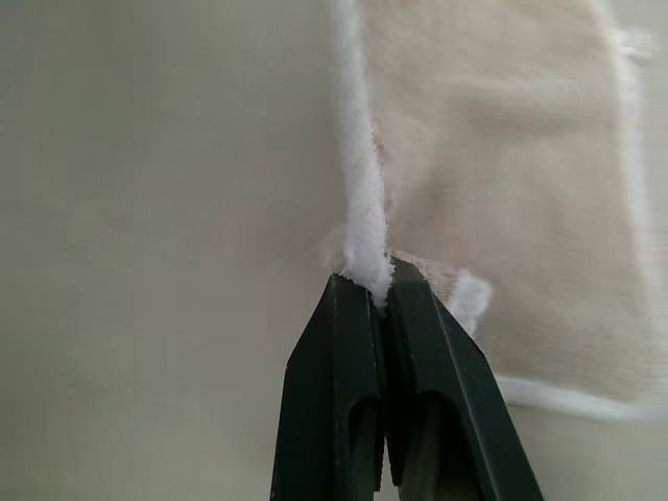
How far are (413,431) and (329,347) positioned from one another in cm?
1.8

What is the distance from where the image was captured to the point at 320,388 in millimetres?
61

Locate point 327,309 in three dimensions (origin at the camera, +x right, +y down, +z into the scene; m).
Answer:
(0.000, 0.010, 0.071)

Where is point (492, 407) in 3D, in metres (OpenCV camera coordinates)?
(0.023, 0.023, 0.059)

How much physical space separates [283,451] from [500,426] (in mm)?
30

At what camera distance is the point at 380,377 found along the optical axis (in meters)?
0.062

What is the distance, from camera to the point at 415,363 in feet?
0.200

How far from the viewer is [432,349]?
0.207 feet

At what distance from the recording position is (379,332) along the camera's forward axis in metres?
0.070

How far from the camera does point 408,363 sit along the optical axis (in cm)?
6.2

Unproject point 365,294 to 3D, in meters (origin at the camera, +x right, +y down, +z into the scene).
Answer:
(0.007, 0.008, 0.073)

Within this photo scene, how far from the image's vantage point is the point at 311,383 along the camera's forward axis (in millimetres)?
61

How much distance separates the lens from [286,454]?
0.054 metres

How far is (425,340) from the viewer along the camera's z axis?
64mm
